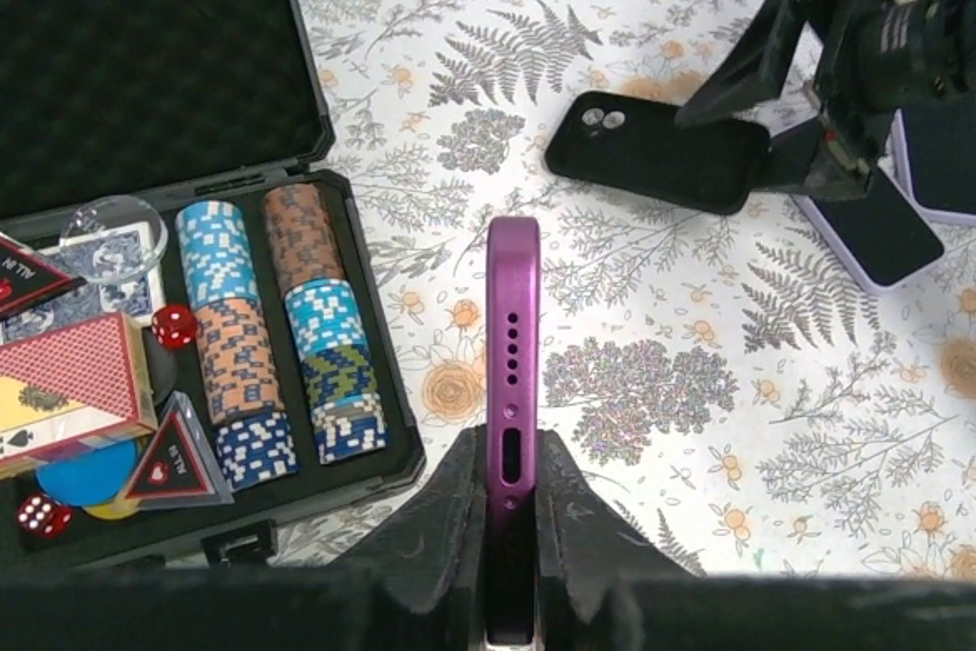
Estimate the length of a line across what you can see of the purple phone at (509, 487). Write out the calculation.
True size ≈ 7.1 cm
Edges: (507, 643), (514, 218)
Apparent size = √((514 - 507)² + (643 - 218)²) = 425 px
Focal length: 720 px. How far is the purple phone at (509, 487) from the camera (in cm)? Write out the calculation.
Depth = focal length · true size / apparent size = 720 · 7.1 / 425 = 12.0 cm
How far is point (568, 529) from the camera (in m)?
0.091
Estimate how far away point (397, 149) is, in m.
0.534
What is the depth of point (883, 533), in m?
0.460
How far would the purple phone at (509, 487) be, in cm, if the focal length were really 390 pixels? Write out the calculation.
Depth = focal length · true size / apparent size = 390 · 7.1 / 425 = 6.5 cm
